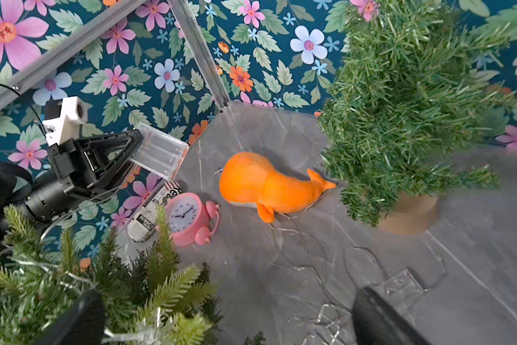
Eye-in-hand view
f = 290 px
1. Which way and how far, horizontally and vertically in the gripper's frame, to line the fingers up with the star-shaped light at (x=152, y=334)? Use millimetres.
49 millimetres left, 116 millimetres down.
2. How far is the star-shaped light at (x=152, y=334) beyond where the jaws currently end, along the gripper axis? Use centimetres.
Around 6 centimetres.
